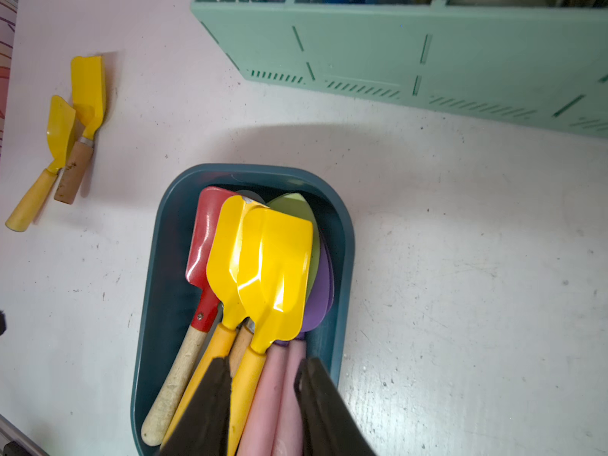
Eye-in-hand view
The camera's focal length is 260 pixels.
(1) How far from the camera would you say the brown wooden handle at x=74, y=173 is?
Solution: About 34.5 cm.
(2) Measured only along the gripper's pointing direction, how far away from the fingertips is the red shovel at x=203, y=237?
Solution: Still 13.9 cm.
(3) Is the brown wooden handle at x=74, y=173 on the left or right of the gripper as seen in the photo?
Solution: Left, as far as I can tell.
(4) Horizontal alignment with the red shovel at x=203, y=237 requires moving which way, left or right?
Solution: Hmm, left.
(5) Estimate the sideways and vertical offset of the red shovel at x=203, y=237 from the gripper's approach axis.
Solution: It's 6.2 cm left and 2.2 cm down in the gripper's frame.
